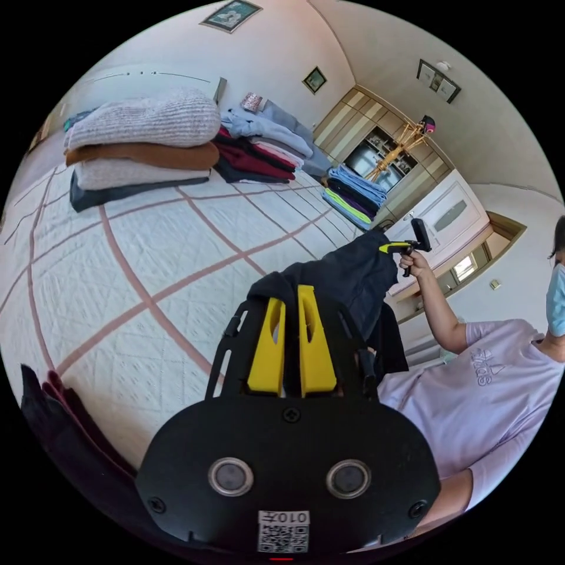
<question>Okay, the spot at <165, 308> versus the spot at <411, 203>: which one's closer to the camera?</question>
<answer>spot at <165, 308></answer>
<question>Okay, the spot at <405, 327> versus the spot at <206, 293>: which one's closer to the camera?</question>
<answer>spot at <206, 293></answer>
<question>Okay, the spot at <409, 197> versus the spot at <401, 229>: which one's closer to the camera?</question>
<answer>spot at <401, 229></answer>
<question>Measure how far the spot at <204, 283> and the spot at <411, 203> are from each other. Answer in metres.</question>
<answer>4.77</answer>
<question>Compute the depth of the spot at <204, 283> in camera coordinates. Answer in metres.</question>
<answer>0.28</answer>
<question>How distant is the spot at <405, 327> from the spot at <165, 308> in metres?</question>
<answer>2.35</answer>
